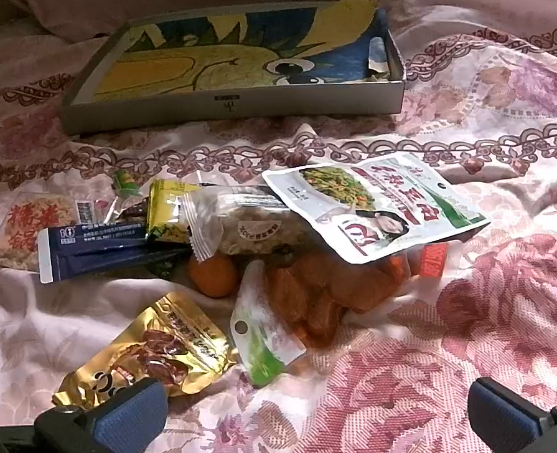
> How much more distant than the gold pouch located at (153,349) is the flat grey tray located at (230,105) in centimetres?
Estimated 17.6 centimeters.
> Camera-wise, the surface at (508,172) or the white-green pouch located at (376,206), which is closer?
The white-green pouch located at (376,206) is nearer the lens.
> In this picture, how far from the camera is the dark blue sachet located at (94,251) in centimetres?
I'd say 29.1 centimeters.
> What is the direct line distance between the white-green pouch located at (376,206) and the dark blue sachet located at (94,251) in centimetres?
It's about 18.8 centimeters.
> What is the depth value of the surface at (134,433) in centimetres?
I'd say 10.5 centimeters.
